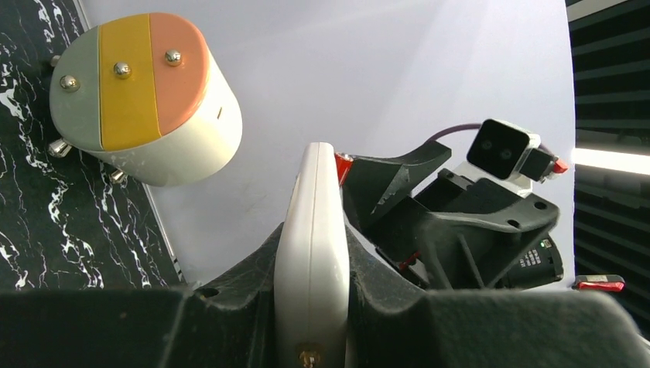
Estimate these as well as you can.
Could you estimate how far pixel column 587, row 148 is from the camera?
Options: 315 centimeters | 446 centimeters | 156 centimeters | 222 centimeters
222 centimeters

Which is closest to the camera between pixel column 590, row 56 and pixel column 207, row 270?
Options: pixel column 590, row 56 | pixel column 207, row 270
pixel column 207, row 270

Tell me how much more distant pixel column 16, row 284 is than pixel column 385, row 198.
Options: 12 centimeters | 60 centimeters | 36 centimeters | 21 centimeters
12 centimeters

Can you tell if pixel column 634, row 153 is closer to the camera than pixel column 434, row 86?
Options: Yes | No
No

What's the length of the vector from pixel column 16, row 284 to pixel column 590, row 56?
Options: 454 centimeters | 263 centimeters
263 centimeters

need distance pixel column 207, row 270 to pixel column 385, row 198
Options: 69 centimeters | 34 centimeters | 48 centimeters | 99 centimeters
69 centimeters

